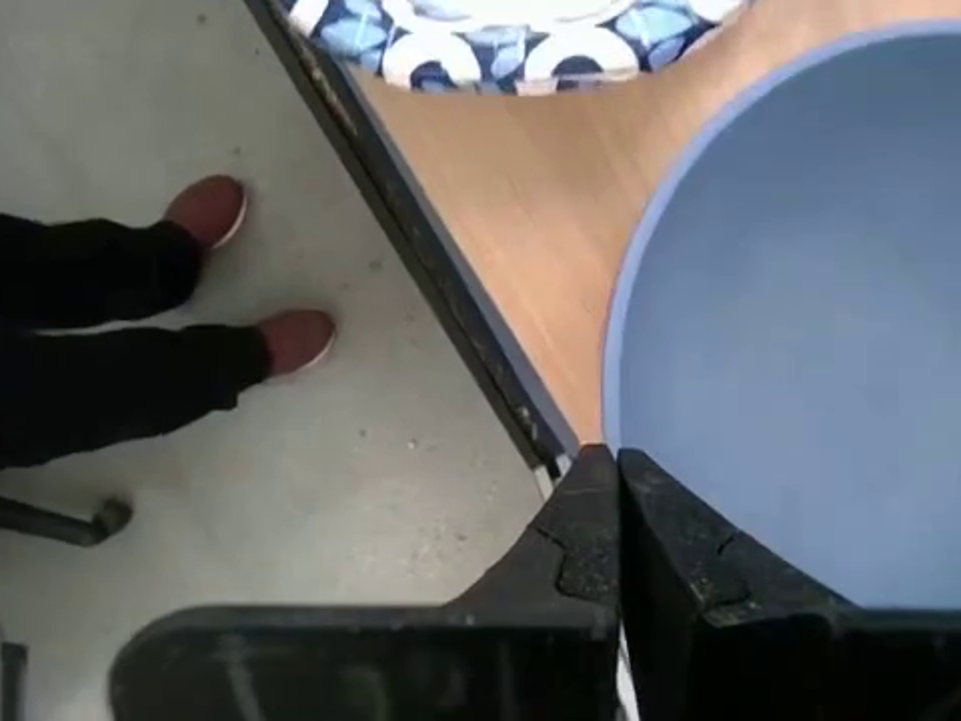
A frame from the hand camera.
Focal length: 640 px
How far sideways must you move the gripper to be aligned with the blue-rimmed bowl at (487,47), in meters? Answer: Estimate: 0.027 m to the left.
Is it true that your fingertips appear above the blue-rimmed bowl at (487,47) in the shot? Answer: No.
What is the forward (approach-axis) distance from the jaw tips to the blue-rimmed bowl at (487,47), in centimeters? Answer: That'd be 7.7 cm.
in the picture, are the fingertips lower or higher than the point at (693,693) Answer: In the picture, the fingertips appear higher than the point at (693,693).
